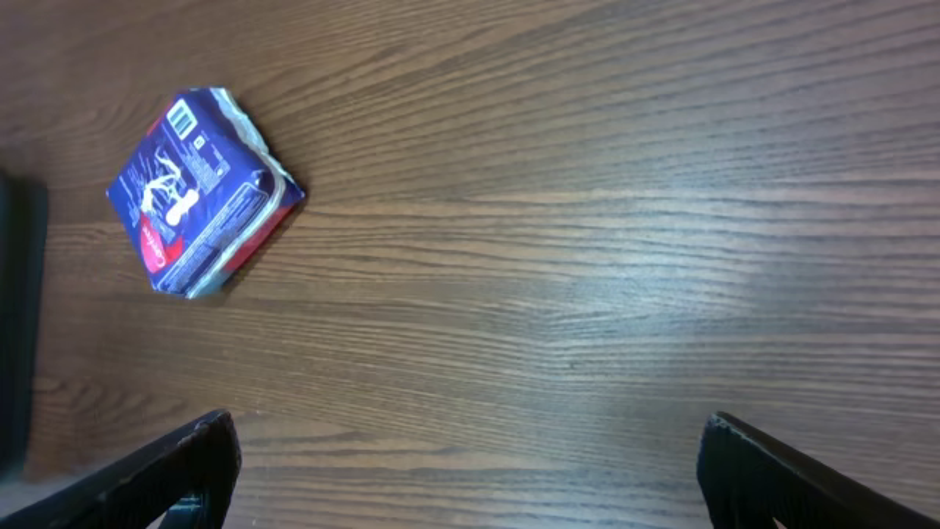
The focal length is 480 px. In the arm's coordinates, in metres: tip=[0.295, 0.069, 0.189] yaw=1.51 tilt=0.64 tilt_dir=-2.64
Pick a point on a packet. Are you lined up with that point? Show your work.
Packet: at (203, 191)
Going straight down, the gripper lands at: (593, 354)
Offset right in the image ≈ -0.266 m
Offset up in the image ≈ 0.109 m
Image right, in the arm's axes = (cos(yaw), sin(yaw)) = (cos(1.51), sin(1.51)) = (0.061, 0.998)
Image up, in the arm's axes = (-sin(yaw), cos(yaw)) = (-0.998, 0.061)
Move = offset right × image right + offset up × image up = -0.266 × (0.061, 0.998) + 0.109 × (-0.998, 0.061) = (-0.125, -0.259) m
Target = tip + move = (0.295, 0.069) + (-0.125, -0.259) = (0.170, -0.190) m
Length of the move = √((-0.125)² + (-0.259)²) = 0.288 m
Lined up (within 0.02 m)? 0.288 ≥ 0.02, so no
